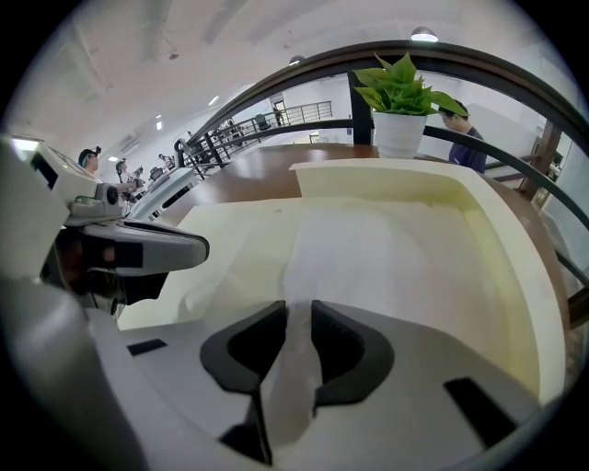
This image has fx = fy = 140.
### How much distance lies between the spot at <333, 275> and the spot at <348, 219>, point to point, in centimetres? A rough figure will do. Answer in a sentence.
Between the spot at <333, 275> and the spot at <348, 219>, the distance is 7 cm.

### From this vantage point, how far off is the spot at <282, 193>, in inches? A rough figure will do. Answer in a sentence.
The distance between the lens and the spot at <282, 193> is 9 in.

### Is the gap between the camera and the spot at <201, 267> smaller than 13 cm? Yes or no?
No.

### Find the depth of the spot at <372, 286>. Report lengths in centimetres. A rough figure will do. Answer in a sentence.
The spot at <372, 286> has a depth from the camera of 10 cm.

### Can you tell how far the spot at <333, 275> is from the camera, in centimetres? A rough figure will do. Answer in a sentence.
The camera sees the spot at <333, 275> at a depth of 12 cm.

